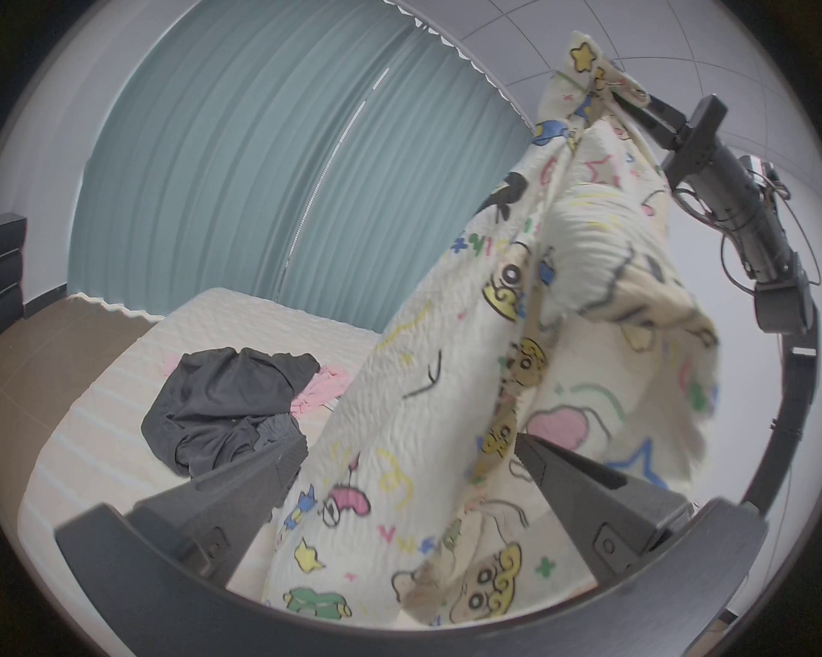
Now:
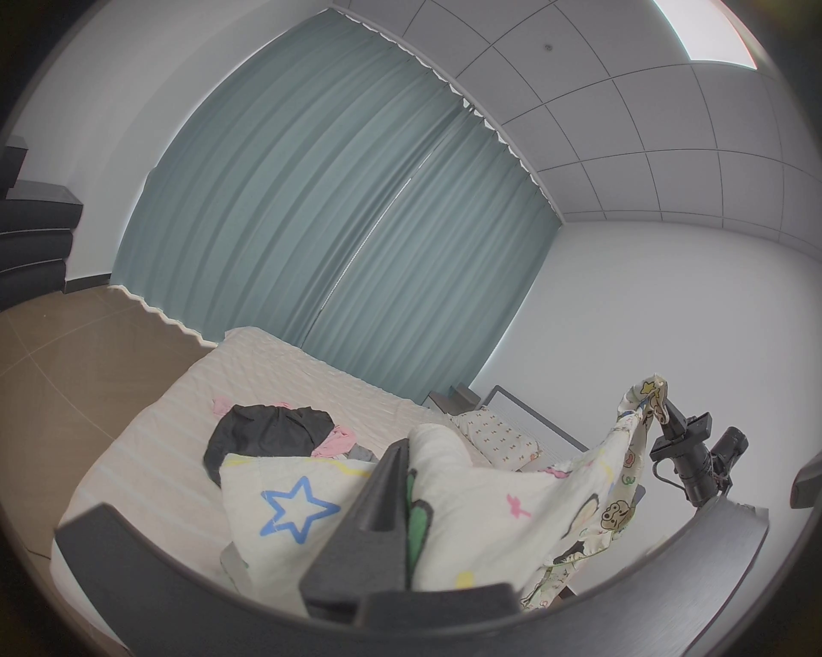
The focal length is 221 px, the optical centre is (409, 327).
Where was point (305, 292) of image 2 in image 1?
[268, 240]
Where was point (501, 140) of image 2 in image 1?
[462, 56]
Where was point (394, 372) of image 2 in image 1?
[383, 314]
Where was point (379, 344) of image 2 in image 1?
[362, 284]
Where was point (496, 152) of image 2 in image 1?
[459, 67]
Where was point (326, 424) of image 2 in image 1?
[308, 365]
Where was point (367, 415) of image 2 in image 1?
[361, 355]
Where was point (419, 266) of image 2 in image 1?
[391, 192]
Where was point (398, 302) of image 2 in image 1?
[375, 234]
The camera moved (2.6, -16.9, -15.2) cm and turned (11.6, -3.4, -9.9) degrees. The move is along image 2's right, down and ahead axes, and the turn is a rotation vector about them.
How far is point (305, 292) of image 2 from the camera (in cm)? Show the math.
Same point in image 1: (268, 240)
Lens distortion: too large to triangulate
Estimated depth ≈ 146.3 cm
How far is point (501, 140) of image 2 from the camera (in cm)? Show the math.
Same point in image 1: (462, 56)
Lens distortion: too large to triangulate
Estimated depth ≈ 163.9 cm
